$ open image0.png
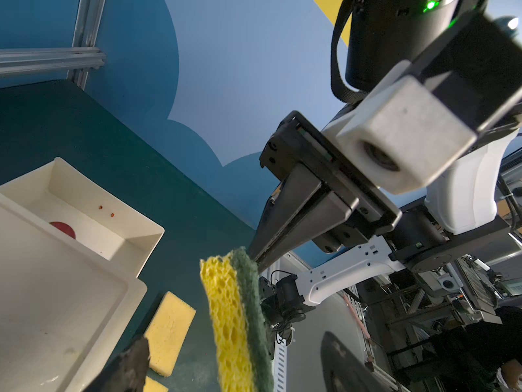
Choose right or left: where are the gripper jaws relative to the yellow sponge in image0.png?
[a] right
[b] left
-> [a] right
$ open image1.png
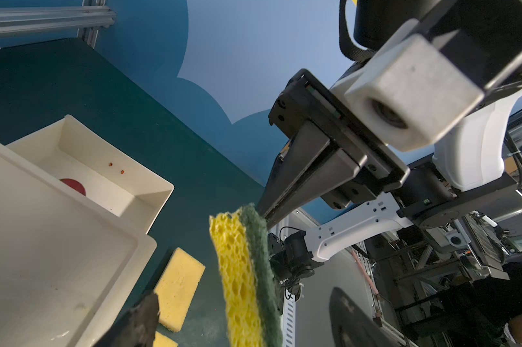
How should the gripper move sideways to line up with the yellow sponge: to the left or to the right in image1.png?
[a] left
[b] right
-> [a] left
